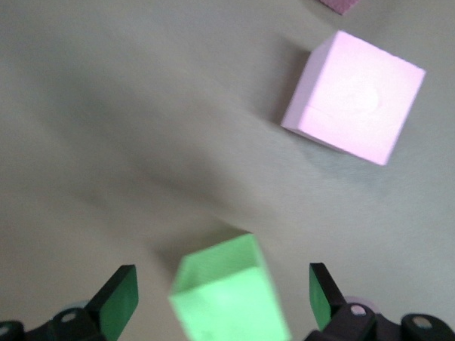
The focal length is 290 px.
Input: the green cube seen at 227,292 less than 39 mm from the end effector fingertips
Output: Yes.
